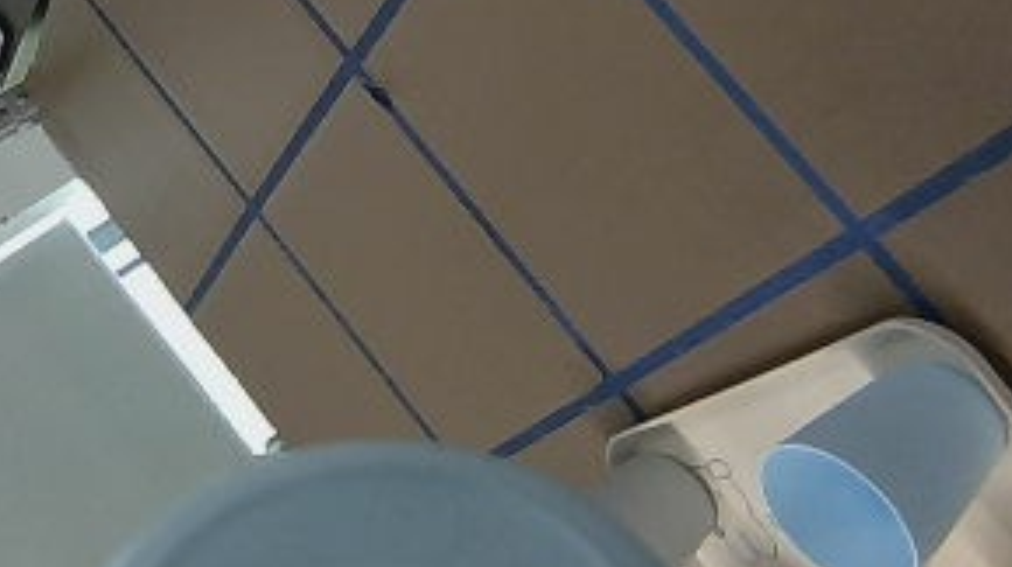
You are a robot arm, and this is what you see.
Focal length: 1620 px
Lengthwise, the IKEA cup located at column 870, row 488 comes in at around 101 mm.
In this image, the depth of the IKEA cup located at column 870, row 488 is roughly 643 mm.
